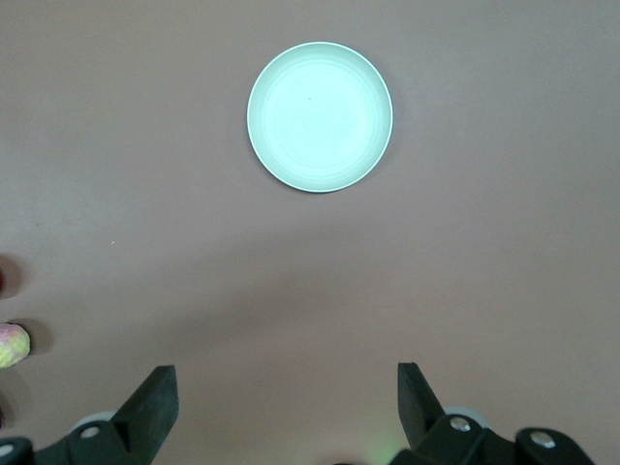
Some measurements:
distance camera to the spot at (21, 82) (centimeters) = 58.3
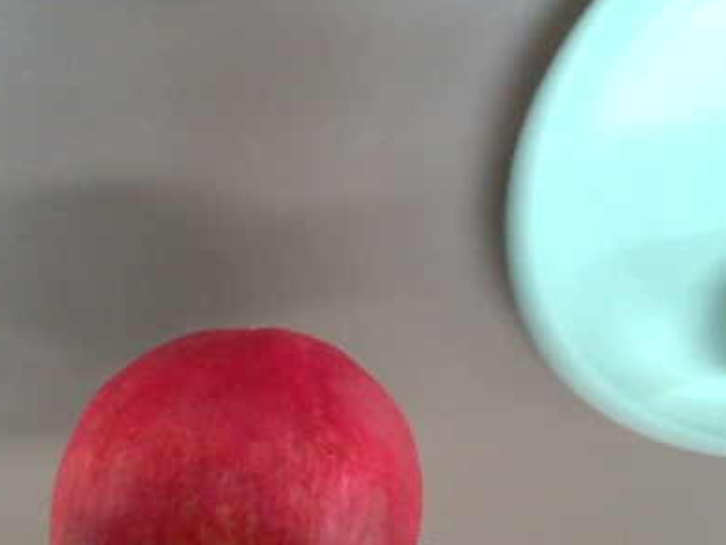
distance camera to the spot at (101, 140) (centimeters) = 27.1
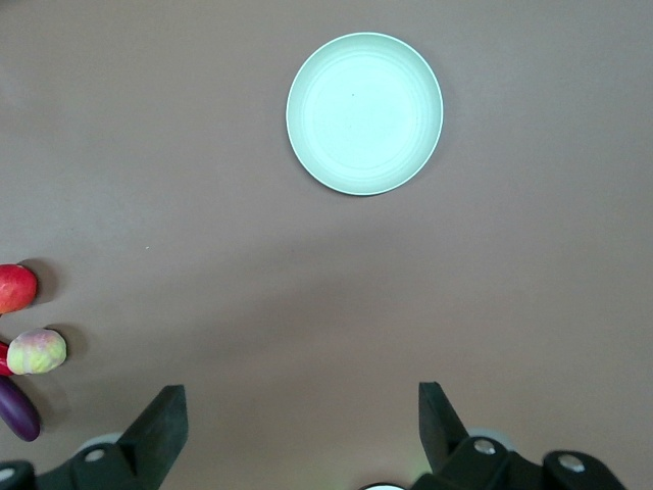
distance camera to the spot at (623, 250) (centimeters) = 60.0
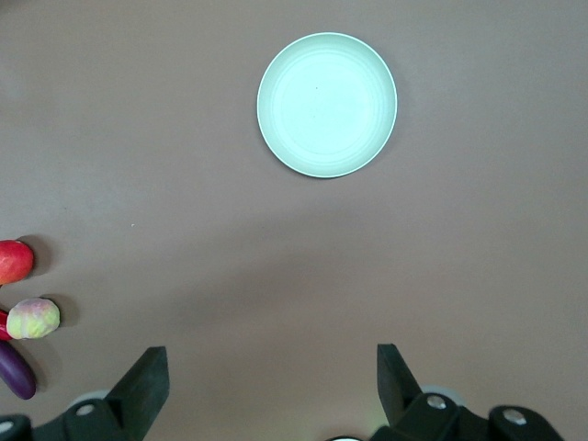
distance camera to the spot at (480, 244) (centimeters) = 61.5
